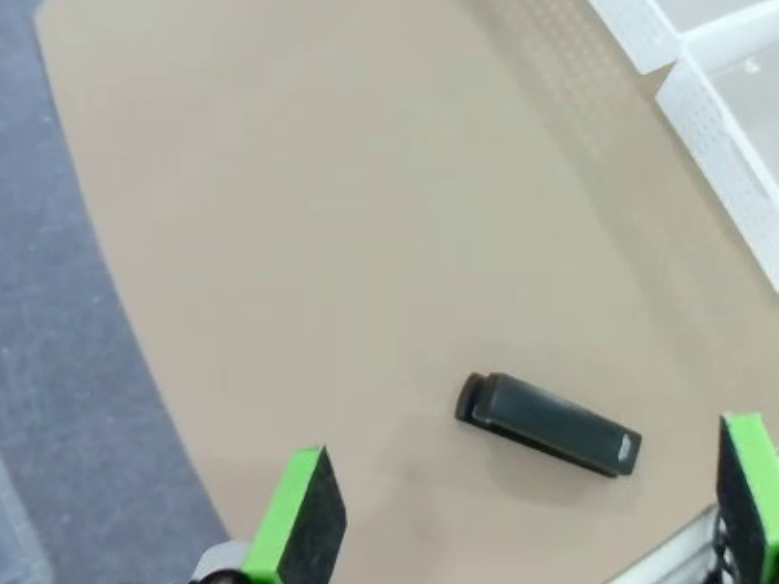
Q: How wide is the stapler at pixel [545, 424] from the gripper's point of view? Use centimeters. Roughly is fine. Digits only.
A: 4
